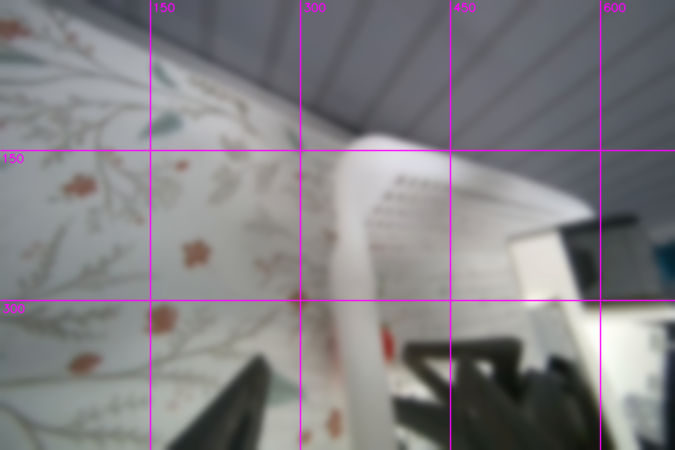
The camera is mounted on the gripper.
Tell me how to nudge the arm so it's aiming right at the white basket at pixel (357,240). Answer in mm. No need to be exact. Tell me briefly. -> It needs 1 mm left and 36 mm up.
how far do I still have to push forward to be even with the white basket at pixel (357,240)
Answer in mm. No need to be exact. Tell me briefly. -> 28 mm in the pointing direction.
